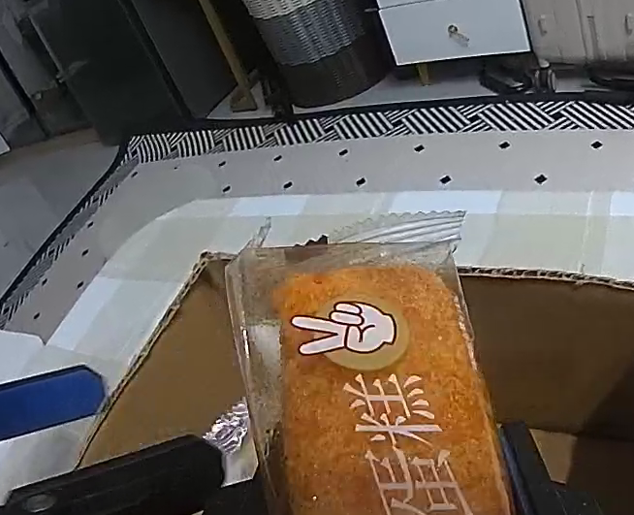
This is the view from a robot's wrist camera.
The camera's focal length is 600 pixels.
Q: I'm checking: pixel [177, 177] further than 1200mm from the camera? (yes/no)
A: Yes
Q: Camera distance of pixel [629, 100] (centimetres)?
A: 115.7cm
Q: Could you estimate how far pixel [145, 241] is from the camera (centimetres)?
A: 52.1cm
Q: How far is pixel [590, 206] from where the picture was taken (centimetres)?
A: 32.8cm
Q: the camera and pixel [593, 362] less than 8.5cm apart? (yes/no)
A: No
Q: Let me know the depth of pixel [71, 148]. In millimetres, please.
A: 2414mm
